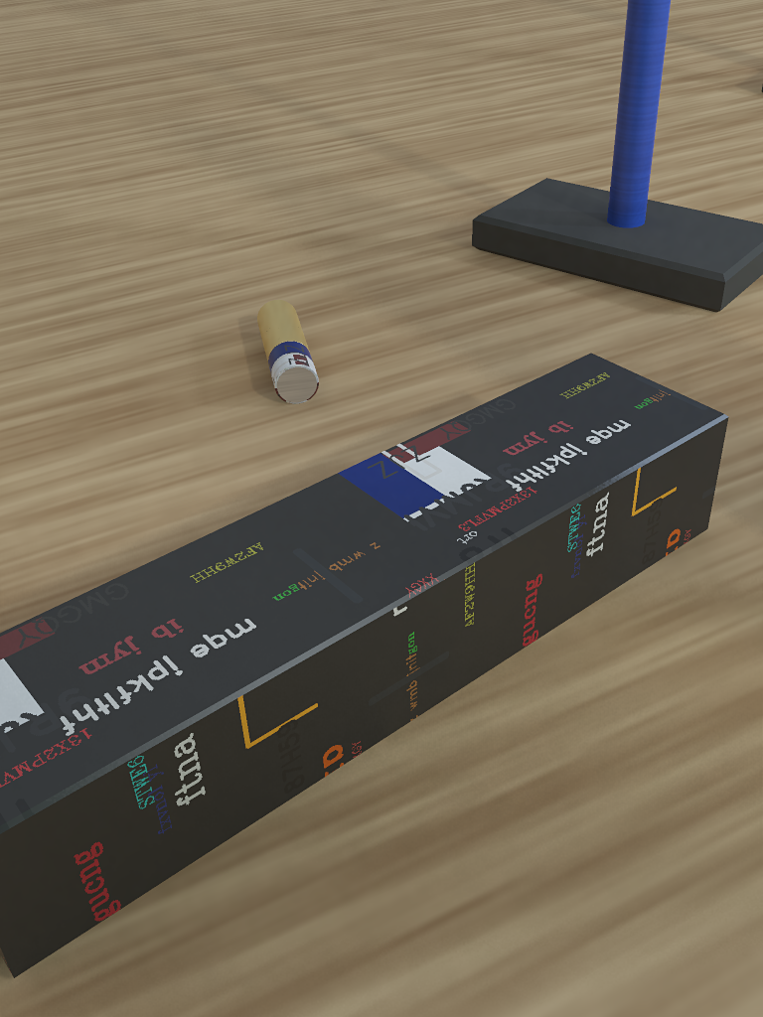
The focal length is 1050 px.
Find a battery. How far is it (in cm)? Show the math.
Position in the image: (287, 353)
Edges: (267, 358), (306, 345)
Size in pixels = √((306 − 267)² + (358 − 345)²) = 41 px
Actual size ≈ 1.3 cm
Distance from the camera = focal length × actual size / size in pixels = 1050 × 1.3 / 41 = 33.3 cm
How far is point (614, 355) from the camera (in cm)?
36.0
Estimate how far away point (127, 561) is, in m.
0.278
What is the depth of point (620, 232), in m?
0.408
